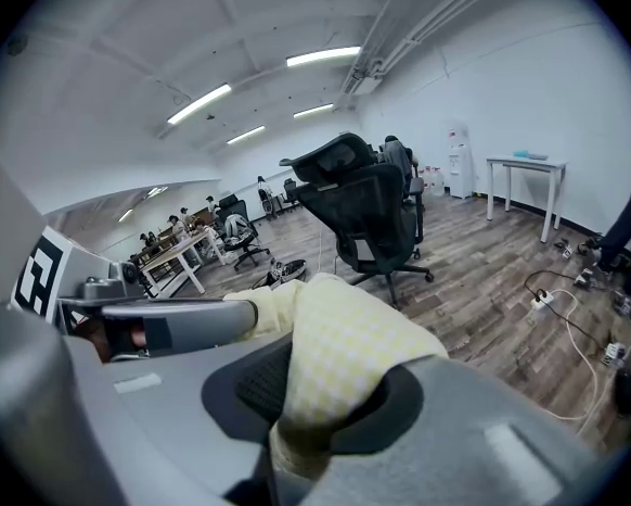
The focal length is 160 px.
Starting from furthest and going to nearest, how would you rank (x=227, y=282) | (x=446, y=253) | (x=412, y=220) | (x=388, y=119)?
(x=388, y=119) → (x=227, y=282) → (x=446, y=253) → (x=412, y=220)

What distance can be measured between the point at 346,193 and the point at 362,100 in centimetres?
565.4

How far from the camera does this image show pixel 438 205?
2.16 metres

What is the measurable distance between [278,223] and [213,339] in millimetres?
4533

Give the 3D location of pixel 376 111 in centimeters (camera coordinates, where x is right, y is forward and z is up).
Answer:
(170.1, 353.4, 393.9)

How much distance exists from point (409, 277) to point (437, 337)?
54.8 cm

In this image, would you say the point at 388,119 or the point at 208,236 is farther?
the point at 388,119

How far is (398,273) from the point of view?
1.29m

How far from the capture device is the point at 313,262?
1.94 metres

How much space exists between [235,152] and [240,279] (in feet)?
15.65

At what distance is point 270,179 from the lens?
5.21 meters

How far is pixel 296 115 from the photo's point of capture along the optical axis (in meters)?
3.78

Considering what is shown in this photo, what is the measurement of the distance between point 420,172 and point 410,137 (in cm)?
97.5

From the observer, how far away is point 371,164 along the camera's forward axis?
0.53 metres

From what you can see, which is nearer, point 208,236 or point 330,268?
point 330,268

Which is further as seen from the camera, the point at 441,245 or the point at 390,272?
the point at 441,245

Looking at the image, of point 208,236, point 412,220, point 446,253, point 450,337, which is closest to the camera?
point 450,337

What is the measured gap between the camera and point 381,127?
3.75 metres

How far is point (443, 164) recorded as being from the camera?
2386 millimetres

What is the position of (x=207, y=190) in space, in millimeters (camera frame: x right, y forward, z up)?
(-3689, 4811, 2120)

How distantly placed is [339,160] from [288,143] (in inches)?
219.69

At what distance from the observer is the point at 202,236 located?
2.46 meters

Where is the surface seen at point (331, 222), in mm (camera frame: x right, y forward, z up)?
(87, 891, 171)
